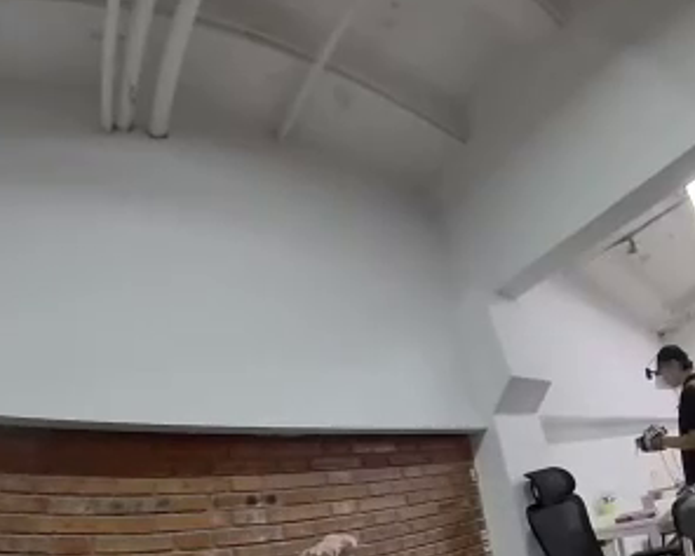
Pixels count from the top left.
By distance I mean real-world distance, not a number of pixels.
What is the direct line distance between pixel (618, 324) and pixel (123, 336)? No need to be exact. Tell me briefly.
About 16 ft, straight-line.
Is pixel (109, 127) or is pixel (219, 139) the farther one from the camera? Answer in a sentence.
Pixel (219, 139) is the more distant one.
As seen in the photo, which lies farther from the camera: pixel (231, 456) or pixel (463, 376)? Answer in a sentence.
Pixel (463, 376) is further.
Between pixel (466, 231) and pixel (618, 324), what's closest to the camera? Answer in a sentence.
Pretty sure it's pixel (466, 231).
Looking at this photo, what's the depth of pixel (123, 336)? No need to be exact. Tell me briefly.
Close to 3 ft.
